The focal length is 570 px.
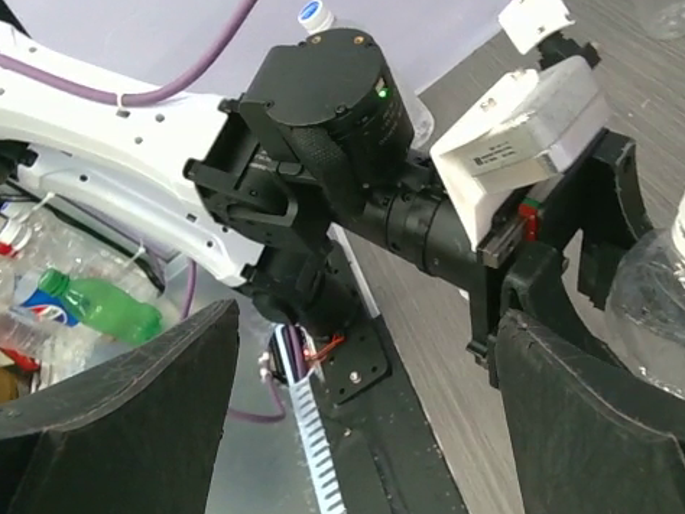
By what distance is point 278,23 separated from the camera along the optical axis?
2.248ft

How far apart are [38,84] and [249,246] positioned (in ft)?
0.669

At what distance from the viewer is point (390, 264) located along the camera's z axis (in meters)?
0.614

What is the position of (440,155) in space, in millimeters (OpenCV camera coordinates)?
(35, -36, 199)

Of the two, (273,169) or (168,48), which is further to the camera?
(168,48)

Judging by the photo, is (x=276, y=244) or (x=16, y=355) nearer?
(x=276, y=244)

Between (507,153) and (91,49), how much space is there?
60.8 cm

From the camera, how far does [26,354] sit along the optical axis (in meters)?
0.833

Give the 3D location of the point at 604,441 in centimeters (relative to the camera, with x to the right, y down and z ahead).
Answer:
(3.6, 2.6, 7.6)

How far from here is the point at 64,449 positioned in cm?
7.0

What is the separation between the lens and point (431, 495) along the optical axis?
46.2cm

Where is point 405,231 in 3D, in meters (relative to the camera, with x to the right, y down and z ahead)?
(0.031, -0.012, 0.273)

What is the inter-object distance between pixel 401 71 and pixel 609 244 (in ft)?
1.870

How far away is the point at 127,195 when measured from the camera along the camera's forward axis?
1.503 feet

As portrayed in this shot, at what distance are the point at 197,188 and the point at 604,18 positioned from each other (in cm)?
52.6

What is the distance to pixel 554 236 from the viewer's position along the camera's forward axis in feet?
0.794

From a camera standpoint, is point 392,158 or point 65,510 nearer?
point 65,510

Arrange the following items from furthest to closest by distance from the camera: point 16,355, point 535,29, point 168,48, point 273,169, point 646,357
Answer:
point 16,355 → point 168,48 → point 273,169 → point 646,357 → point 535,29

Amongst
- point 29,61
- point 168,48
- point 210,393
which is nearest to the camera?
point 210,393

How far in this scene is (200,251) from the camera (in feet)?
1.589

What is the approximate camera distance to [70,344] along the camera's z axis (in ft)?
2.884

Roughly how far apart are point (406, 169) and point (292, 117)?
0.064 m

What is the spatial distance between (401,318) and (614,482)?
1.638ft
